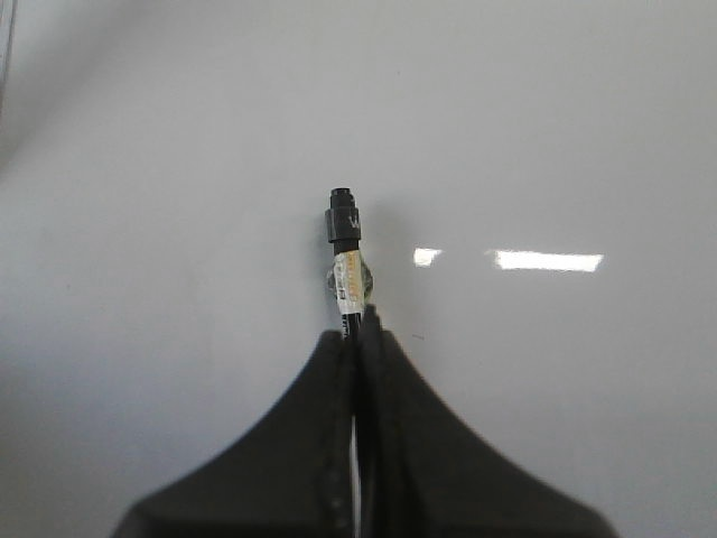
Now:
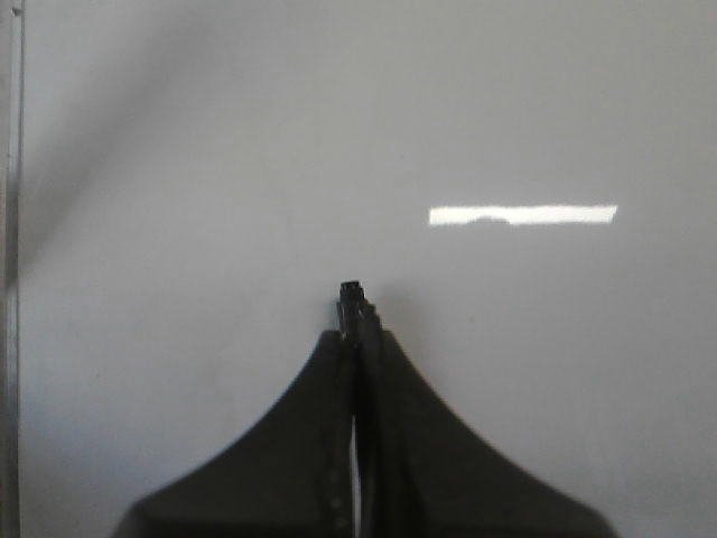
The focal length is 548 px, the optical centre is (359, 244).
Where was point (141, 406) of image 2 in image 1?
[113, 315]
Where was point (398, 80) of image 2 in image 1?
out of view
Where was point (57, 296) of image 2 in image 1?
[33, 198]
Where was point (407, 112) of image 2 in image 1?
[405, 31]
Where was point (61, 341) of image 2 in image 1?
[33, 245]
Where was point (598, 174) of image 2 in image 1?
[594, 96]
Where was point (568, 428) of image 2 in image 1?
[561, 351]
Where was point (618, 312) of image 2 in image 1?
[614, 233]
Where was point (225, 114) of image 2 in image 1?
[222, 25]
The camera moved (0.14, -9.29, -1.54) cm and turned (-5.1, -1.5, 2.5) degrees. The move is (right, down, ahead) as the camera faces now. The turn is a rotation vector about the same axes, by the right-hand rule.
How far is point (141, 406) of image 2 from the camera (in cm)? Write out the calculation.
Match in image 1: (113, 315)
Lens distortion: small
With the camera's turn undone = (113, 315) rotated by (5.1, 1.5, -2.5) degrees = (134, 275)
Disparity in y = 275 - 406 = -131 px
Pixels from centre = 275 - 244 = 31 px
Depth = (focal length * move down - pixels from centre * move ahead) / disparity = (548 * (-9.29) - 31 * (-1.54)) / (-131) = (-5090.92 - (-47.74)) / (-131) = -5043.18 / (-131) = 38.5 cm
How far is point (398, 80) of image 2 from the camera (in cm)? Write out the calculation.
Match in image 1: out of view, so can't triangulate
Depth by eye ≈ 39.1 cm
